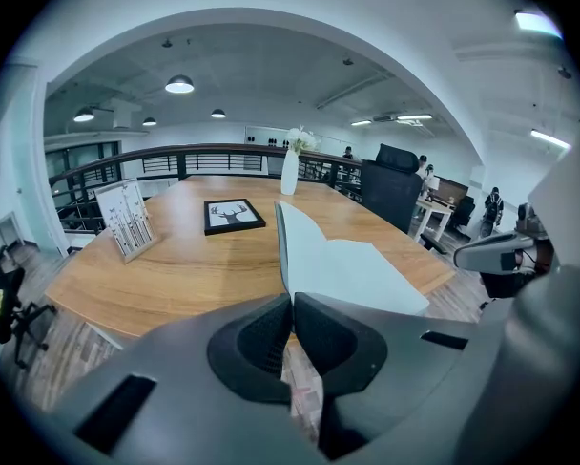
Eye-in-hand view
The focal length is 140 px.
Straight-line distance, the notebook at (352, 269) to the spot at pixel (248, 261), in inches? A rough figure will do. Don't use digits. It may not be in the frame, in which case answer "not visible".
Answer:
Eight inches
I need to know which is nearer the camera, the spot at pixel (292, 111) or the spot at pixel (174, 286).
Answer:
The spot at pixel (174, 286)
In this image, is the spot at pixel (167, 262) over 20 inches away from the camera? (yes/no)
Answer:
No
